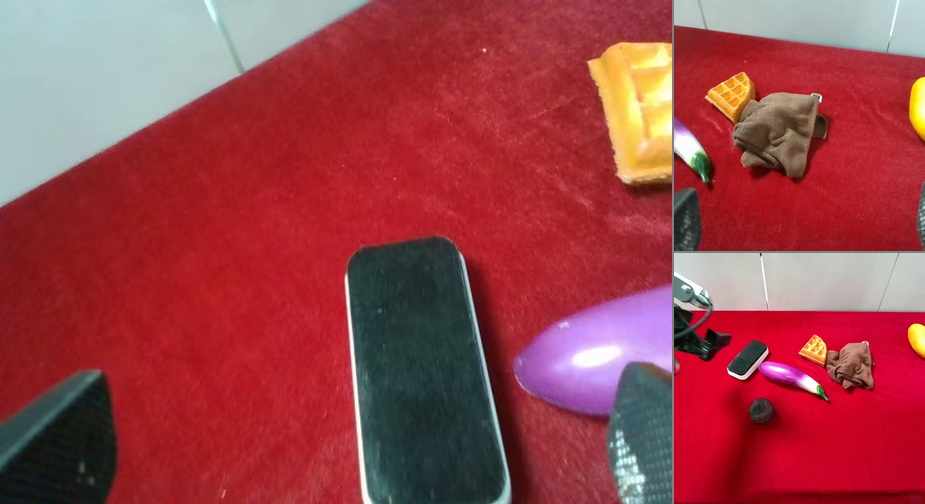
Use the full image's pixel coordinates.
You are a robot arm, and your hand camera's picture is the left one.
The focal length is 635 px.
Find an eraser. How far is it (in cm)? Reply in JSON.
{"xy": [424, 373], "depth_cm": 30.1}
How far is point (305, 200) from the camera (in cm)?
42.6
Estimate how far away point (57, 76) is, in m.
0.46
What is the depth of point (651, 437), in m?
0.11
